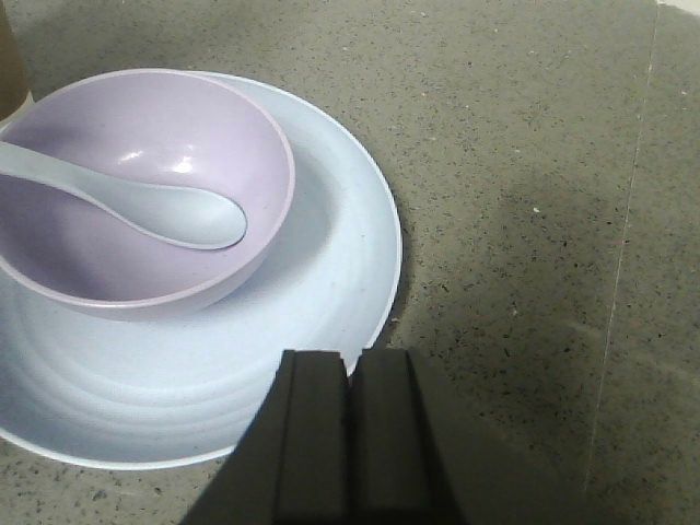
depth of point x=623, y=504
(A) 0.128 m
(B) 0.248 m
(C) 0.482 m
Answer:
(B) 0.248 m
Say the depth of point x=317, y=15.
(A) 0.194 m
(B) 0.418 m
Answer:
(B) 0.418 m
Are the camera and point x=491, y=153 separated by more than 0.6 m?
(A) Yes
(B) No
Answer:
(B) No
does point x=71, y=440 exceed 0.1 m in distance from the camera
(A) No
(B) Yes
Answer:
(B) Yes
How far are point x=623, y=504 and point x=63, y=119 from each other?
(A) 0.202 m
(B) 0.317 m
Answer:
(B) 0.317 m
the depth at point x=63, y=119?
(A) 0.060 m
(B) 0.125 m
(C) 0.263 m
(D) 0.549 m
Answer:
(C) 0.263 m
